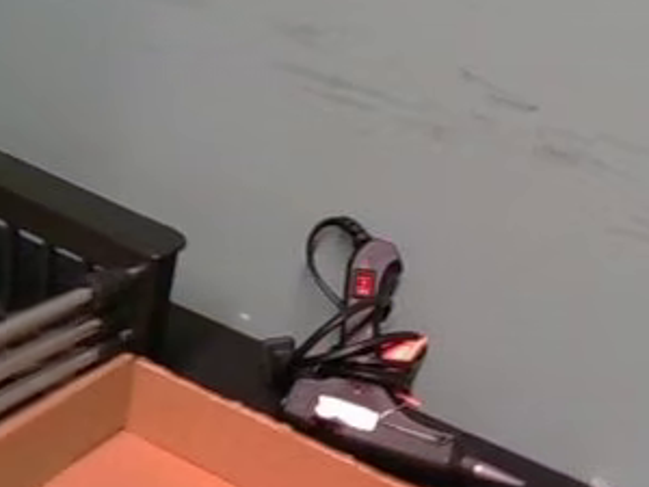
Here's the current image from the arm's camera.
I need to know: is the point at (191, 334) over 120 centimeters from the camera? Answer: No.
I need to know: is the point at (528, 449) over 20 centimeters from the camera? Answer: Yes.
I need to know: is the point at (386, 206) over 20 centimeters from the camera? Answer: Yes.
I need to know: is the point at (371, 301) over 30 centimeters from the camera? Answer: Yes.
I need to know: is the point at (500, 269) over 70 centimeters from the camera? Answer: No.
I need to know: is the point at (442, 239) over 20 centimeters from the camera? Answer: Yes.
